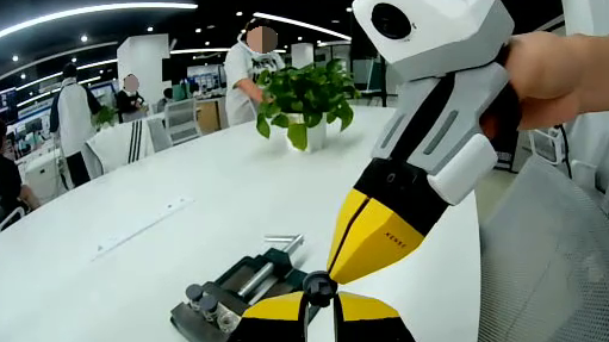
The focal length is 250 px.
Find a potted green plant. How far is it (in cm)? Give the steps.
Location: (305, 98)
Opposite edges: (301, 68), (314, 149)
Span in pixels = sqrt((314 - 301)^2 + (149 - 68)^2) = 82 px
True span ≈ 25.6 cm
Distance = focal length * true span / span in pixels = 250 * 25.6 / 82 = 78.0 cm
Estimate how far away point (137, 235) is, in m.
0.40
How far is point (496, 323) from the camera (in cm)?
20.3
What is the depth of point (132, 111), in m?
2.99
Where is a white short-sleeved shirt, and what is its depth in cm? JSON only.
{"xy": [244, 63], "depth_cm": 146.3}
